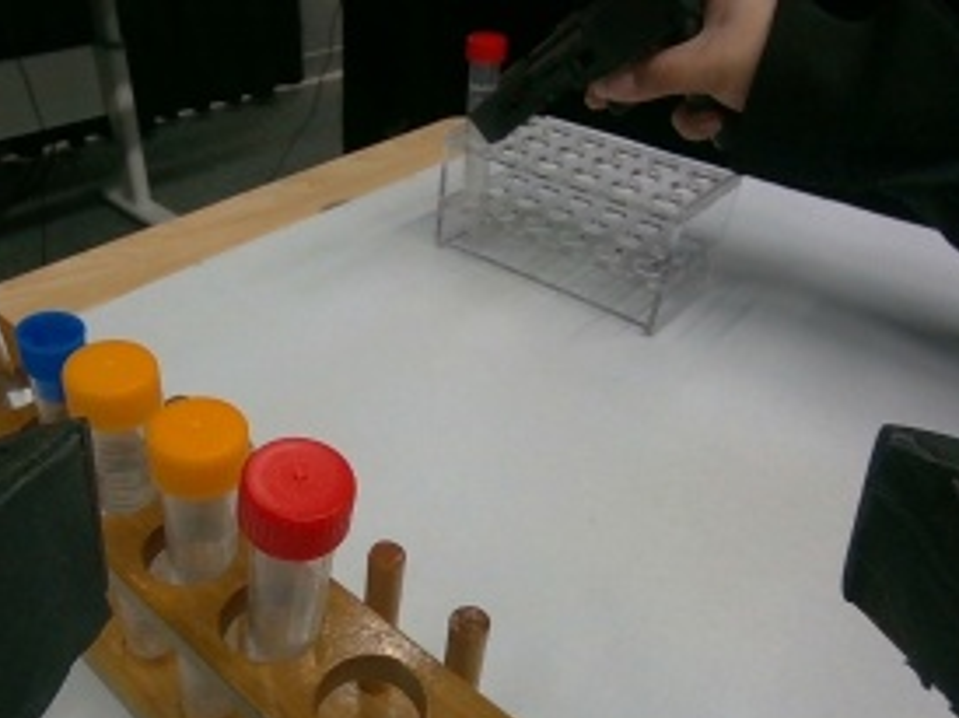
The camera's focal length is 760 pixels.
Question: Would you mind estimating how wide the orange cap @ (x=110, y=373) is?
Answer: Roughly 2.0 centimeters

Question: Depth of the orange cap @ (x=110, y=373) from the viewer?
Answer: Roughly 17.0 centimeters

